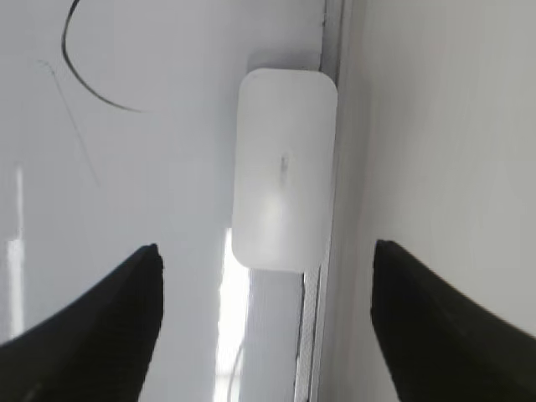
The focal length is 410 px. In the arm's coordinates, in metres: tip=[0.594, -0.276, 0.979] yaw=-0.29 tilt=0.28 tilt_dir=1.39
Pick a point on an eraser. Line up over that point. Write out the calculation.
Eraser: pixel (285, 168)
Going straight down, the gripper lands at: (268, 190)
Offset right in the image ≈ 0.011 m
Offset up in the image ≈ 0.015 m
Image right, in the arm's axes = (cos(yaw), sin(yaw)) = (cos(-0.29), sin(-0.29)) = (0.958, -0.286)
Image up, in the arm's axes = (-sin(yaw), cos(yaw)) = (0.286, 0.958)
Move = offset right × image right + offset up × image up = 0.011 × (0.958, -0.286) + 0.015 × (0.286, 0.958) = (0.015, 0.011) m
Target = tip + move = (0.594, -0.276) + (0.015, 0.011) = (0.609, -0.265) m
Distance to move = √(0.015² + 0.011²) = 0.019 m
Lined up already (within 0.02 m)? 0.019 < 0.02, so yes
